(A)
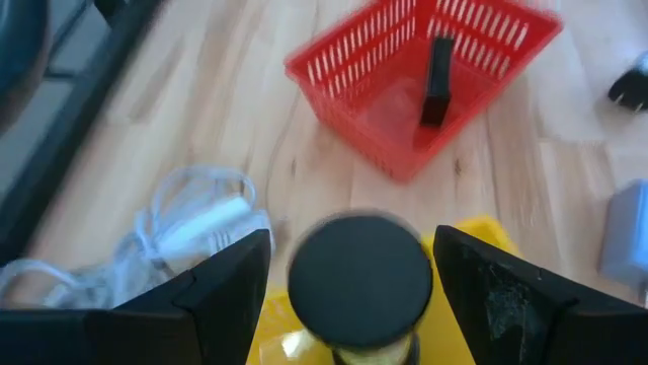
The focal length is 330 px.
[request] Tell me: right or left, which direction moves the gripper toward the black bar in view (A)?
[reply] left
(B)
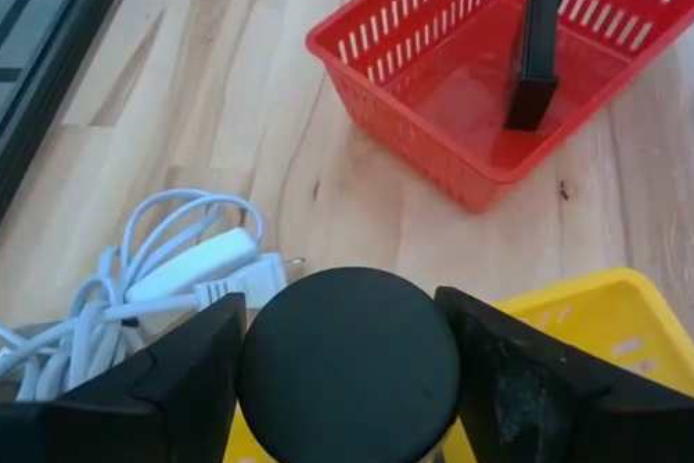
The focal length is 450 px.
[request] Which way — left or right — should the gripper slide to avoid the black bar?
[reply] left
